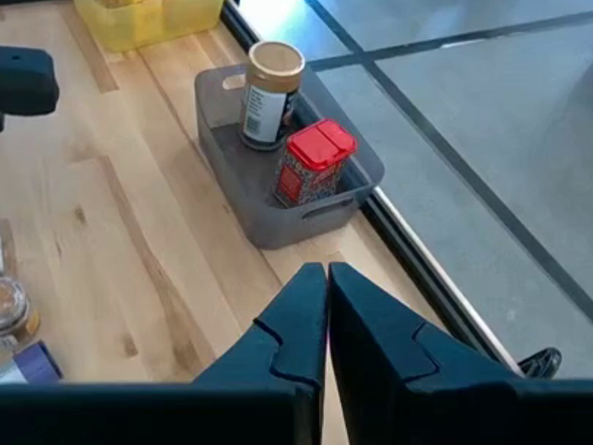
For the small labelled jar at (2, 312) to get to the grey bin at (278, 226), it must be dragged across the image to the right.
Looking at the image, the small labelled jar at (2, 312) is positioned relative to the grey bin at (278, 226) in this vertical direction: down.
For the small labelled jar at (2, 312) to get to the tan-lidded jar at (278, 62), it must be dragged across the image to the right.
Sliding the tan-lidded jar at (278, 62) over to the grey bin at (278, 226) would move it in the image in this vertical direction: down.
